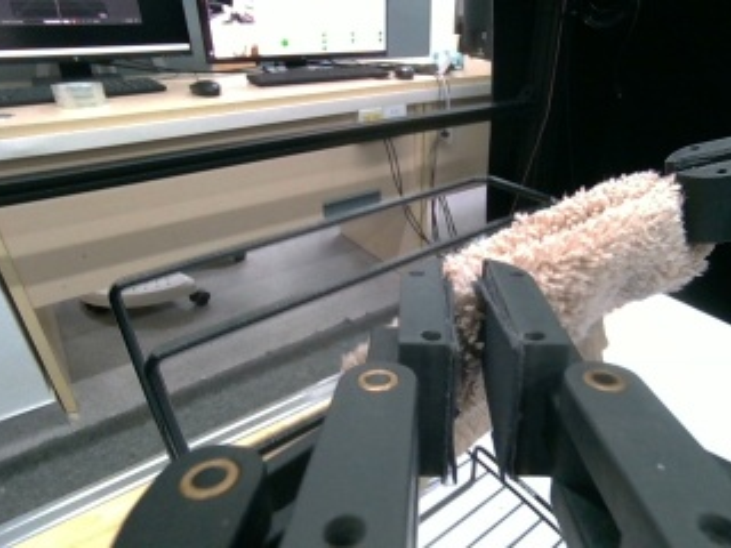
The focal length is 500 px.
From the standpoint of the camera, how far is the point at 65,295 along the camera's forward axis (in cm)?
126.4

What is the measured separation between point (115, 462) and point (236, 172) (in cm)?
77.3

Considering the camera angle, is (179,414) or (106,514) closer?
(106,514)

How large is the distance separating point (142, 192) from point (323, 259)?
0.898 m

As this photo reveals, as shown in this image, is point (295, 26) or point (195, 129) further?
point (295, 26)

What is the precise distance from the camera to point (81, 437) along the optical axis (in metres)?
1.303

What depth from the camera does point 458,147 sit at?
1.665 metres

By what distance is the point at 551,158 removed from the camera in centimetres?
143.6

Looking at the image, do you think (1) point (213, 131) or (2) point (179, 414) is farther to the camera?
(2) point (179, 414)

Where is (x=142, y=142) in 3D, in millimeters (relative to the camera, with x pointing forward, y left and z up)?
(1173, 501, 298)

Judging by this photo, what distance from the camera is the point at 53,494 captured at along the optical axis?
3.818 feet

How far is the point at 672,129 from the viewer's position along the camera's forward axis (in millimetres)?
1247

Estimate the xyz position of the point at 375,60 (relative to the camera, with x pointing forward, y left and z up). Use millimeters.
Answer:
(1729, -40, 745)

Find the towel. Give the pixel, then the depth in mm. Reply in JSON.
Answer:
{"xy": [590, 245], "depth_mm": 125}

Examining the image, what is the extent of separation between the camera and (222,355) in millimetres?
1561

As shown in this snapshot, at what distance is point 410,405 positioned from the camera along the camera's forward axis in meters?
0.064

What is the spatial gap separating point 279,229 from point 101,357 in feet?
2.198

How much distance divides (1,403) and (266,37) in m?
1.212
